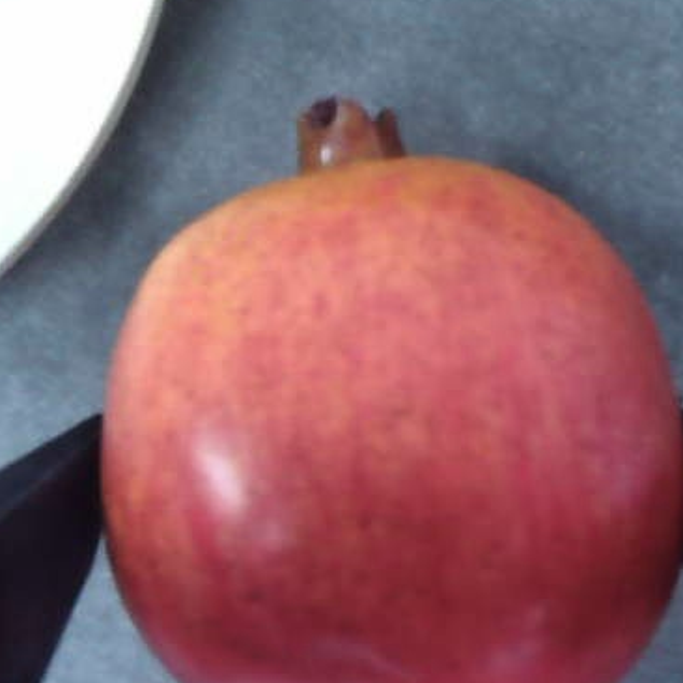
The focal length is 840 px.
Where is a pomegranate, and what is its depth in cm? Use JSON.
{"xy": [394, 454], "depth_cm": 7.9}
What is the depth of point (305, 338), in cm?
8.4
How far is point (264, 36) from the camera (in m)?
0.162
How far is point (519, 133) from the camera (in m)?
0.154
